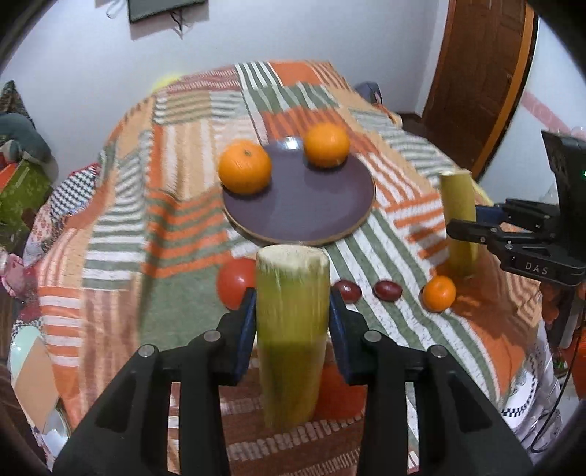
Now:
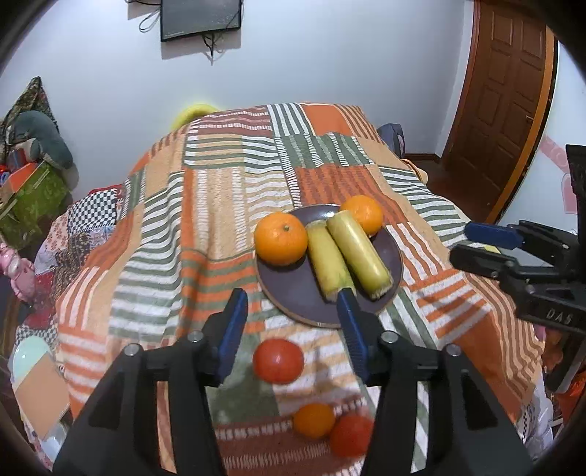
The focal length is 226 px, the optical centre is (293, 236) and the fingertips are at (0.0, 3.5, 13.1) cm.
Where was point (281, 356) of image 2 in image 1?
[246, 276]
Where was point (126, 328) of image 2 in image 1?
[98, 278]
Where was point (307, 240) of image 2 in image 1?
[270, 164]
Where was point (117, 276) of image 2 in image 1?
[90, 231]
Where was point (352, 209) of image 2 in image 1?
[317, 137]
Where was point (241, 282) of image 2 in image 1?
[208, 215]
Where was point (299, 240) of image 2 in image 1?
[261, 164]
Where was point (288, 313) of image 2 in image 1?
[255, 236]
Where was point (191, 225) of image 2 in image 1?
[159, 171]
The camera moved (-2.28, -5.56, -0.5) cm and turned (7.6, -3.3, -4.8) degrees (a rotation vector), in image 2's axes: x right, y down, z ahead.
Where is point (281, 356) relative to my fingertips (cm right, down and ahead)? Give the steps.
In image 1: (246, 276)
Lens distortion: too large to triangulate
Depth ≈ 17.9 cm
Right of the camera ≈ -1.0 cm
Down from the camera ≈ 10.7 cm
From the fingertips = (right, down, depth) − fingertips = (-1.0, 10.7, 17.9) − (0.0, 3.5, 13.1) = (-1.0, 7.2, 4.8) cm
Between the fingers? no
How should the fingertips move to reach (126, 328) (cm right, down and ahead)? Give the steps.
In image 1: (98, 278)
Lens distortion: too large to triangulate
Depth ≈ 20.1 cm
Right of the camera ≈ -20.4 cm
Down from the camera ≈ 11.2 cm
From the fingertips = (right, down, depth) − fingertips = (-20.4, 11.2, 20.1) − (0.0, 3.5, 13.1) = (-20.4, 7.7, 7.0) cm
Between the fingers? no
